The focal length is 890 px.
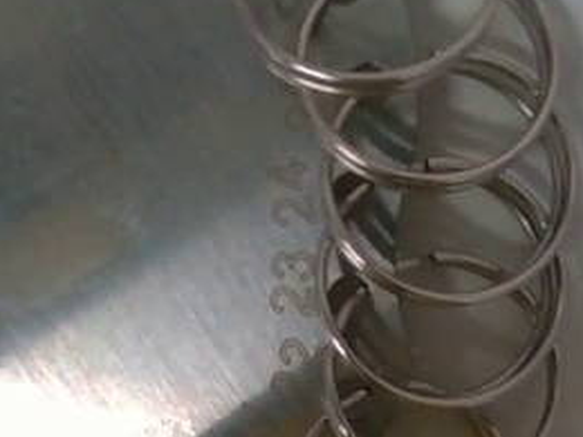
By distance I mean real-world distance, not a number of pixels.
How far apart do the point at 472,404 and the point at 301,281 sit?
0.83 inches

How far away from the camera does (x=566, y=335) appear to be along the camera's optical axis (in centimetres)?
8.6

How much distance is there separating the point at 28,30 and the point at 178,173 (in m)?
0.021

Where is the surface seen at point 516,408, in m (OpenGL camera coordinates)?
(0.023, -0.019, -0.087)

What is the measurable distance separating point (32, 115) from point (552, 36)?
5.2cm

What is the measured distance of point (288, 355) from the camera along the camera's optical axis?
91 millimetres

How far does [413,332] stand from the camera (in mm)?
88

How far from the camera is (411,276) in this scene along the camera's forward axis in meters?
0.088

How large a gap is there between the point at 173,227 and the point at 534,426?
0.042 m

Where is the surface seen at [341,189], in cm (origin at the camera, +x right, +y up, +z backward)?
(0.5, 0.3, -8.8)

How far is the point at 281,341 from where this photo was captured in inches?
3.56

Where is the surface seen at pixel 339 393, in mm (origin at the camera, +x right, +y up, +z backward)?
(5, -18, -90)

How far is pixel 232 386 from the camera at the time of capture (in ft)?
0.302

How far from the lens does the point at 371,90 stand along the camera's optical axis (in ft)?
0.282

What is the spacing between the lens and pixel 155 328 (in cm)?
9.3

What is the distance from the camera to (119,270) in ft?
0.304
